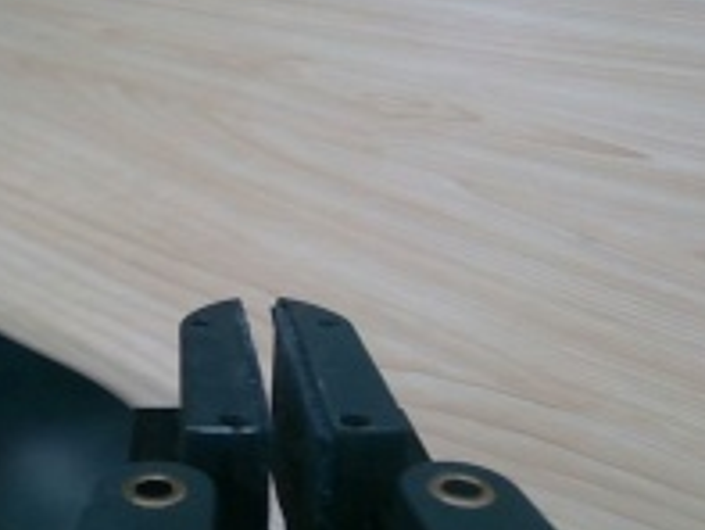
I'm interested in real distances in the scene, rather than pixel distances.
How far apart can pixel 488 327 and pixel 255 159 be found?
5.58 inches

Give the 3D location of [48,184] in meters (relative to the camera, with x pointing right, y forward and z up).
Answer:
(-0.142, 0.348, 0.039)

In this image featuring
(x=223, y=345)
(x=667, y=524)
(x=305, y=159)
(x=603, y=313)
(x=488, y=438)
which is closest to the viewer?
(x=223, y=345)

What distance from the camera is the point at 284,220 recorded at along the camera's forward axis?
0.322 m

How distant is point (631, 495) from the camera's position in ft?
0.727

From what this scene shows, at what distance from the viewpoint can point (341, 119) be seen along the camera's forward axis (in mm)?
384

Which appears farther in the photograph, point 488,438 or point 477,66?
point 477,66

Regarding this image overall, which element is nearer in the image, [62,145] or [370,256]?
[370,256]

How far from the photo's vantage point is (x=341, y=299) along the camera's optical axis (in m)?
0.284

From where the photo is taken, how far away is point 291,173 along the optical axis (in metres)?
0.349

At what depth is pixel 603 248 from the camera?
30.5cm

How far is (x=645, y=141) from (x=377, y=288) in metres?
0.145

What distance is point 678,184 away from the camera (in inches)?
13.17

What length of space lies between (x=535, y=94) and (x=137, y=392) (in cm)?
24.4

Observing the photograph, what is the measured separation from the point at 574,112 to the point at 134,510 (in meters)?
0.350

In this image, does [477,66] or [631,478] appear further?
[477,66]

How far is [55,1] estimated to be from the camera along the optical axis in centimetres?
53.4

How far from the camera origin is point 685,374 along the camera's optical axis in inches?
10.09

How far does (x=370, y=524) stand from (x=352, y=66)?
0.375m

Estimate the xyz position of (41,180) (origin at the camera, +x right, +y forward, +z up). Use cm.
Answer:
(-14.6, 35.0, 4.1)

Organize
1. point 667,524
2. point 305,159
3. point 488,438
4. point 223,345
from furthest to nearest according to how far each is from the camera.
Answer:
point 305,159, point 488,438, point 667,524, point 223,345

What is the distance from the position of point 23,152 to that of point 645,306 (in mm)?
284

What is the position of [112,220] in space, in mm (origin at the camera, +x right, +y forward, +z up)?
(-103, 325, 20)
